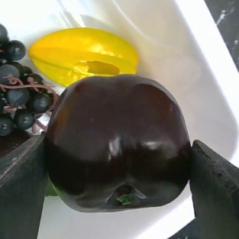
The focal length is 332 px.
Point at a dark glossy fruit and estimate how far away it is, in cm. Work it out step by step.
Position in the image: (119, 136)
Edge pixels: (113, 76), (121, 210)
Span in pixels = √((121 − 113)² + (210 − 76)²) = 134 px
Actual span ≈ 5.5 cm
Distance from the camera = focal length × actual span / span in pixels = 332 × 5.5 / 134 = 13.6 cm
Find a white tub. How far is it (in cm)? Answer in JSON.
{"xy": [187, 44], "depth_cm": 22.0}
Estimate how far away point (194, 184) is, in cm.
13.3
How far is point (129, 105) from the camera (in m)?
0.131
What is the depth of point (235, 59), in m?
0.385
